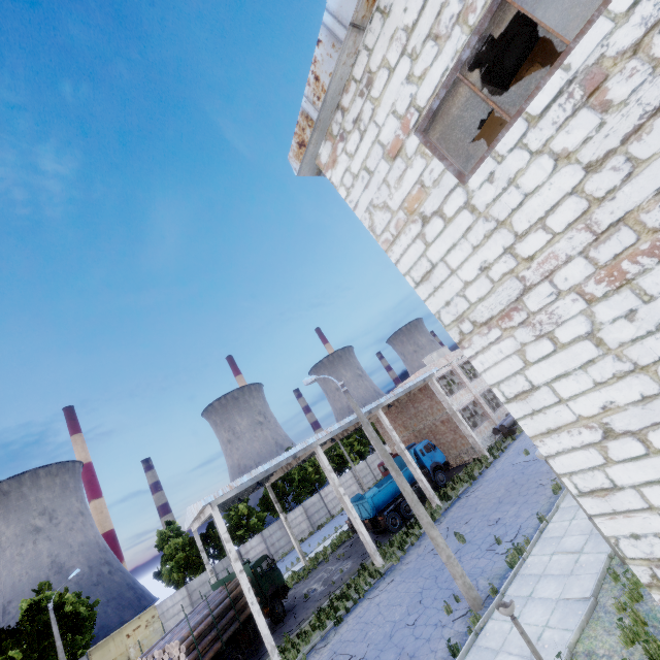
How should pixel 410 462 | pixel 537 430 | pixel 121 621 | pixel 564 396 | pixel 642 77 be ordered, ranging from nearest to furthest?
pixel 642 77, pixel 564 396, pixel 537 430, pixel 410 462, pixel 121 621

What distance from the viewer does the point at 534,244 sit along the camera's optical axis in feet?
11.9

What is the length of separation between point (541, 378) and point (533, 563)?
462 inches

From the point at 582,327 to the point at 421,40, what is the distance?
12.5 feet

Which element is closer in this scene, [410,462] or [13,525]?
[410,462]

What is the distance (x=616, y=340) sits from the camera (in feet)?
10.8

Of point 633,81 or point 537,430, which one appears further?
point 537,430

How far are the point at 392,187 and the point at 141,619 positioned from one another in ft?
151

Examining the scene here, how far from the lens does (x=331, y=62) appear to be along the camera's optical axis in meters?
4.71

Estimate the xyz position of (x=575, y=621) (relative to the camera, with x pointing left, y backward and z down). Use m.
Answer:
(-6.34, -8.50, 7.50)

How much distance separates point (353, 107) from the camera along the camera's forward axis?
16.4ft

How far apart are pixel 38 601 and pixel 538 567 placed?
43.1m

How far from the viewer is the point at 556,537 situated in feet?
39.9

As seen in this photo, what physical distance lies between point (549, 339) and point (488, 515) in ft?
57.6

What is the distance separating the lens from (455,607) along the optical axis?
1188 cm

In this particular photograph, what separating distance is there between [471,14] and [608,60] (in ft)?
5.00

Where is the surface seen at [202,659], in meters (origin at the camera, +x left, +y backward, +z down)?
(5.99, -15.52, 15.50)

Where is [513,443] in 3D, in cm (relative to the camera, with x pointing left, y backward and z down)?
(-1478, -2664, 920)

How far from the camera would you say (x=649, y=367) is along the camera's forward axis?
10.3 feet

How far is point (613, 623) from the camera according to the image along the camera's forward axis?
7867mm

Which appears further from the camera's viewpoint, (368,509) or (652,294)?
(368,509)

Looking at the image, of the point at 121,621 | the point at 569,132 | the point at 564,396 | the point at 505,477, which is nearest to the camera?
the point at 569,132

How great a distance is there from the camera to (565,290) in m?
3.50
